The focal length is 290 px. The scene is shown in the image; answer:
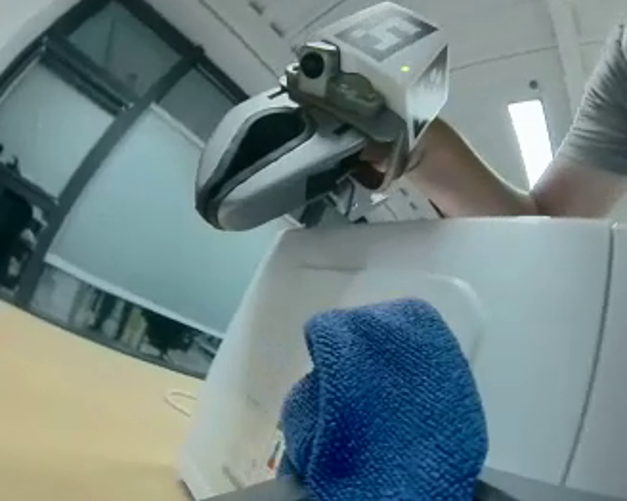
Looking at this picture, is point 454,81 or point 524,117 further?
point 454,81

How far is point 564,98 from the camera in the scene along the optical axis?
137.2cm

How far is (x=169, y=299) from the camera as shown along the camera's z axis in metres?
2.25

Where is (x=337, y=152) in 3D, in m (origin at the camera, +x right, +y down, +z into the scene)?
(0.013, -0.062, 0.185)

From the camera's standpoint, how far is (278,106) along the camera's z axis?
210 millimetres

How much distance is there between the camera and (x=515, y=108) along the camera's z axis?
4.427 feet

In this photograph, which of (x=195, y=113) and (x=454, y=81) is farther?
(x=195, y=113)

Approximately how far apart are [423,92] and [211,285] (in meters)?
2.49

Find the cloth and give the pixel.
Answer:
[390, 480]

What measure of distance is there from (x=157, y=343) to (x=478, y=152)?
3.00m

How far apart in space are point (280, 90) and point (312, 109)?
0.04m

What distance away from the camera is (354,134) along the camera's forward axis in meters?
0.19

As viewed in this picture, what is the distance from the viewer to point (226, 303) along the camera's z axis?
2522mm

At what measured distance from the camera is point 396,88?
167 millimetres

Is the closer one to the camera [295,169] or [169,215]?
[295,169]

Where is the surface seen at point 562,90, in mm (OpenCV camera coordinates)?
(1447, -1131, 1347)

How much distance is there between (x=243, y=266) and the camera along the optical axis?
8.634ft

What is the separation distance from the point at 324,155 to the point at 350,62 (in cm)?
7.0

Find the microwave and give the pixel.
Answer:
(549, 329)
